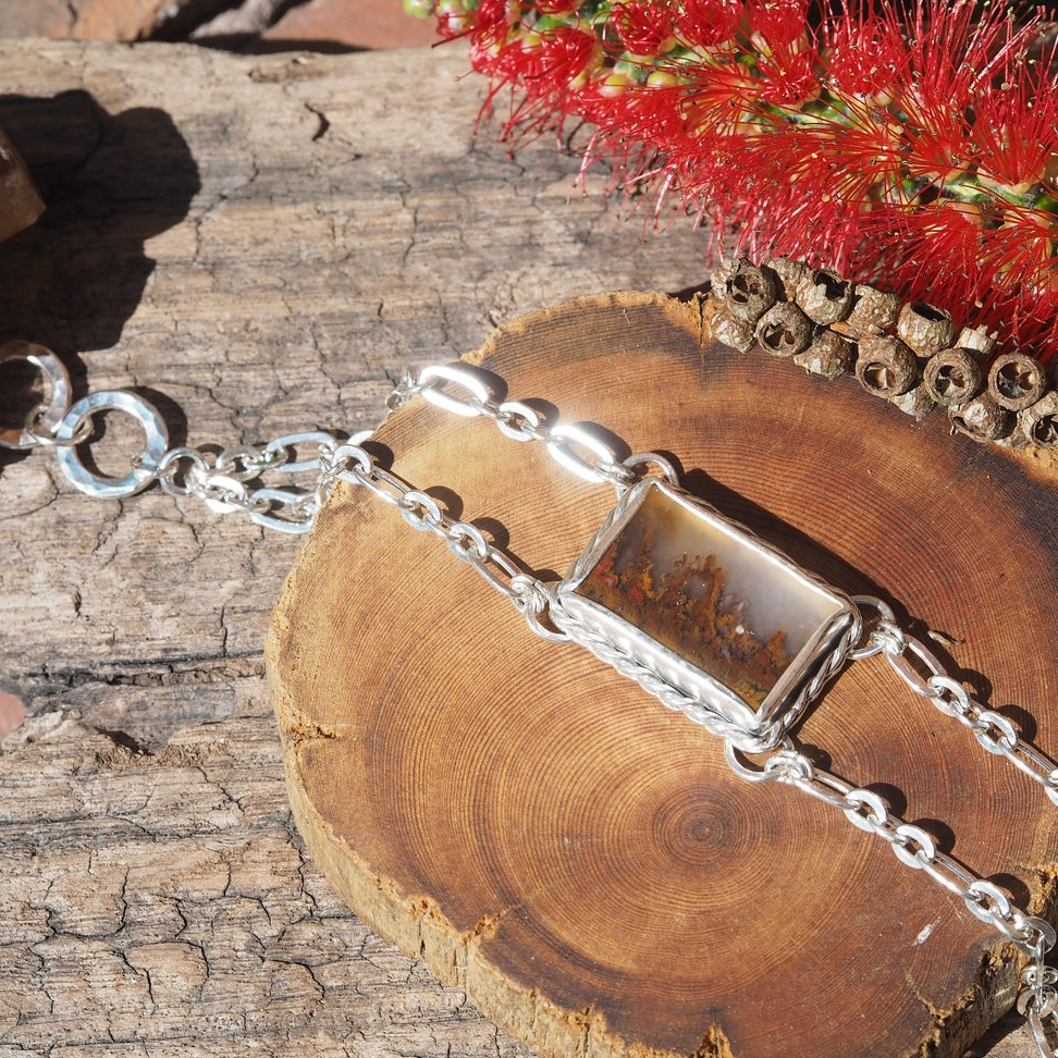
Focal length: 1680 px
- What is the length of the silver bezel setting at (677, 666) at its widest or tallest, whichever is longer?
A: 13.8 centimetres B: 8.9 centimetres C: 5.7 centimetres D: 3.7 centimetres
- D
- Looking at this photo, what's the depth of the round silver ring link at (142, 463)?
A: 13.0 centimetres B: 27.0 centimetres
- B
- What's the camera's distance to the wood slice at (646, 798)?
A: 32.5 centimetres B: 47.3 centimetres C: 22.4 centimetres D: 15.4 centimetres
- C
- Grasp planning: width of the round silver ring link at (142, 463)?
A: 2.8 centimetres B: 1.8 centimetres
- B
- Give me the width of the silver bezel setting at (677, 666), please.
A: 1.2 centimetres B: 2.6 centimetres
- B
- For this image, determine the depth of the silver bezel setting at (677, 666).
A: 34.2 centimetres B: 22.6 centimetres
- B
